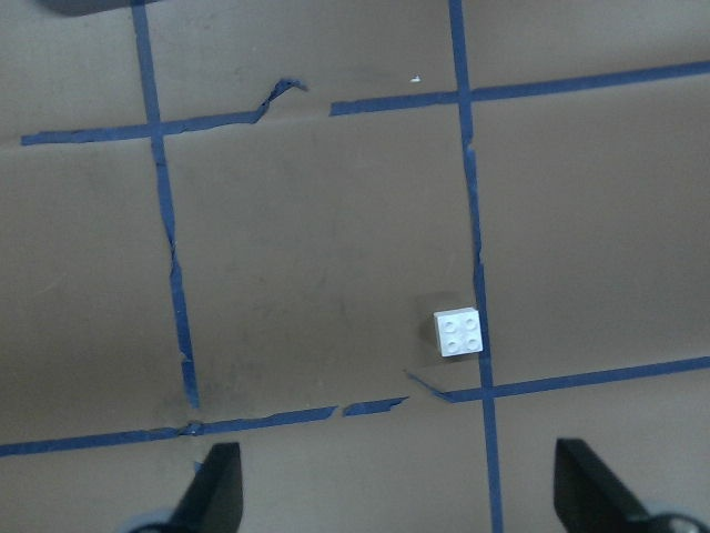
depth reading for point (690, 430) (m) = 0.43
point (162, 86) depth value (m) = 0.39
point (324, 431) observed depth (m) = 0.42
